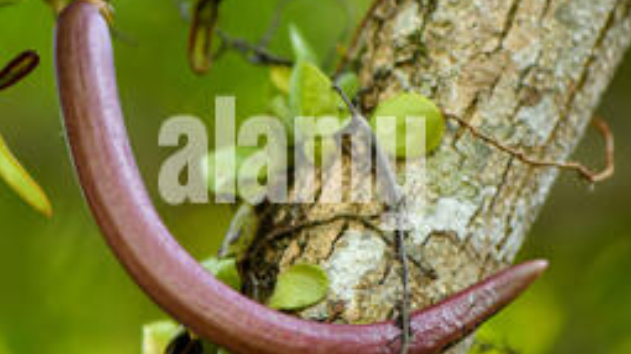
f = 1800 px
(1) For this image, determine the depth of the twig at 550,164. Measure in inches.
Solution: About 17.4 inches.
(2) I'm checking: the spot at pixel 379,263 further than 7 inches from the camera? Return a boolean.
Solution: True
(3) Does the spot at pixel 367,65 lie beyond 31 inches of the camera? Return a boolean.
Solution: False
